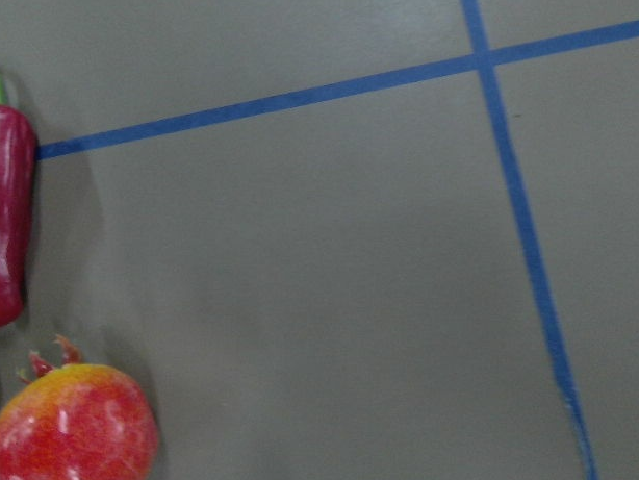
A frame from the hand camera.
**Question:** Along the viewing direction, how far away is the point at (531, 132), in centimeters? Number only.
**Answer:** 28.4

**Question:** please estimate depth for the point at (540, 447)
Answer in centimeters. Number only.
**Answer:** 26.9

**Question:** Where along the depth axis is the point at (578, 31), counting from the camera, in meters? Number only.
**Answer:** 0.286

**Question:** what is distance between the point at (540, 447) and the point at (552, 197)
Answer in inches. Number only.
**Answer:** 5.6

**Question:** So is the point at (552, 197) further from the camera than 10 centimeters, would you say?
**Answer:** yes

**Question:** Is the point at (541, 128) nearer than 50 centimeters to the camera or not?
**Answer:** yes

